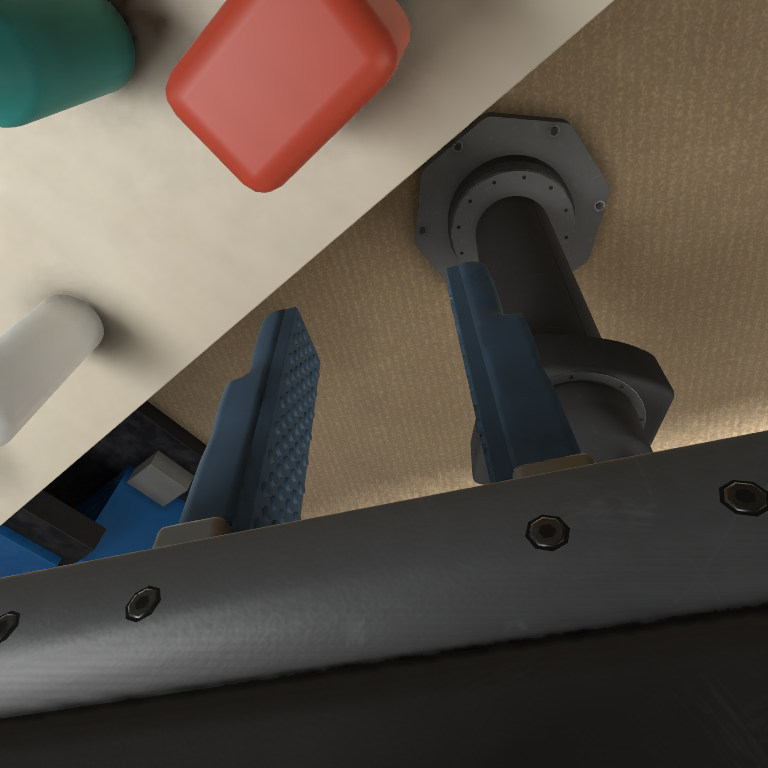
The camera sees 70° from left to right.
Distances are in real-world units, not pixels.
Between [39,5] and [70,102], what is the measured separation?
6.1 cm

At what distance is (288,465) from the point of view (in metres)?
0.115

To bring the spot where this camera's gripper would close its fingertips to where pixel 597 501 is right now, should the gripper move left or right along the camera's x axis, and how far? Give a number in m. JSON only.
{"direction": "right", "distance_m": 0.026}

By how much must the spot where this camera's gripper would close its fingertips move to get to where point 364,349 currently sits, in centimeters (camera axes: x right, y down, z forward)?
(-5.8, -8.7, 152.8)

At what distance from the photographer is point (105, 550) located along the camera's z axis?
5.802 ft

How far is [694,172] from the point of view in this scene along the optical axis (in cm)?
130.2

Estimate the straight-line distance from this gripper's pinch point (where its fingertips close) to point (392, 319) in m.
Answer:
1.467

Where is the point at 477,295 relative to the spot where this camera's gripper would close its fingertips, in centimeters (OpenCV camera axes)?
(2.3, -0.2, -2.5)

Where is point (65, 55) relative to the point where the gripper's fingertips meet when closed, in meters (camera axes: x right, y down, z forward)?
(-0.227, -0.216, 0.239)

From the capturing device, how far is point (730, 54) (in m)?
1.158

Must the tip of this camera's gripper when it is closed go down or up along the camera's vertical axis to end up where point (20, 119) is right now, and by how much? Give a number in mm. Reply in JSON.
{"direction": "up", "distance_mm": 165}

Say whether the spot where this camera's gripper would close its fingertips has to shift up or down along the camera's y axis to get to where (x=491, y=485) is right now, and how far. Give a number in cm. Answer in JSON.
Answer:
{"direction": "down", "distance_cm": 3.1}

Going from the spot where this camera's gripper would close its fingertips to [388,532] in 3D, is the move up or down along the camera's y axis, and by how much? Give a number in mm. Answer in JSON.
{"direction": "down", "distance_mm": 37}

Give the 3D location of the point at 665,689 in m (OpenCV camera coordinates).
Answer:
(0.024, 0.026, 0.046)

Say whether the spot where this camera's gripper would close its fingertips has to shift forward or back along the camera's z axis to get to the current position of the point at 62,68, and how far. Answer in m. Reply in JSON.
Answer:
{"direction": "forward", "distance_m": 0.237}

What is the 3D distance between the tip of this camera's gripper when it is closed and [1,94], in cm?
36.4

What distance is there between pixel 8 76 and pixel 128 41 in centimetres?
15.3

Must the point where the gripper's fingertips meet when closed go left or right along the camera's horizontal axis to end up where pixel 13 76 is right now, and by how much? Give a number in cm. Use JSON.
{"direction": "left", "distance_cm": 24.0}

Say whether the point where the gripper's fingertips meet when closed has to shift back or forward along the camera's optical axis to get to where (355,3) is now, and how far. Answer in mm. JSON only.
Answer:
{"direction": "forward", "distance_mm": 140}
